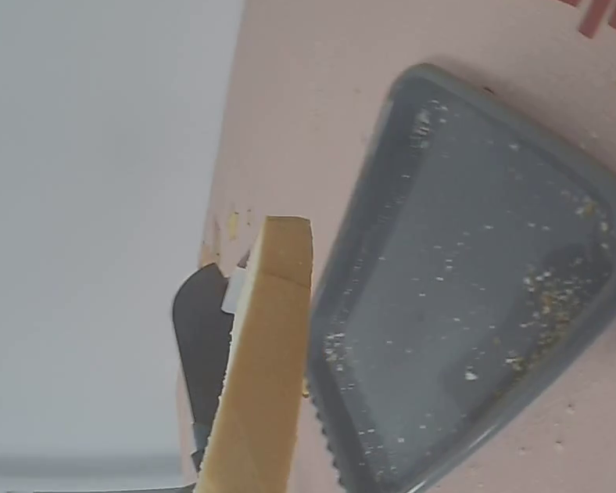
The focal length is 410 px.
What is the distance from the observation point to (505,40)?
0.12 meters

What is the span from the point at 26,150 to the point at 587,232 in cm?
53.3

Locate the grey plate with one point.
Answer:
(480, 291)

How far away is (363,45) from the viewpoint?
19.0cm

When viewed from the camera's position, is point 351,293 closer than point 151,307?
Yes

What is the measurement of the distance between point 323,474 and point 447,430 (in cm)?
11.3

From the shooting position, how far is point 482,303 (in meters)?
0.12

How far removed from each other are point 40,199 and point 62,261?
12.0cm

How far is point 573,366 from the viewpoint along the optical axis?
96 millimetres

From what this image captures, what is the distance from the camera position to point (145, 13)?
36.7 cm

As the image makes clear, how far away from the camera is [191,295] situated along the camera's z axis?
34.0 cm

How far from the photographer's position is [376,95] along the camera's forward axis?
0.601 feet

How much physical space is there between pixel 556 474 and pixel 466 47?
133 mm

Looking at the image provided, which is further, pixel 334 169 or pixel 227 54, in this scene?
pixel 227 54

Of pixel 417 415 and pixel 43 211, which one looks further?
pixel 43 211

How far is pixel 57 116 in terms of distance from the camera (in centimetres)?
40.4

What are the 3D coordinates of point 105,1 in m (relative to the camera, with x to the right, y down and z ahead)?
(-0.193, -0.254, 0.344)

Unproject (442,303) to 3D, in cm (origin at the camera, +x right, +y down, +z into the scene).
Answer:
(4.6, 1.9, 13.7)
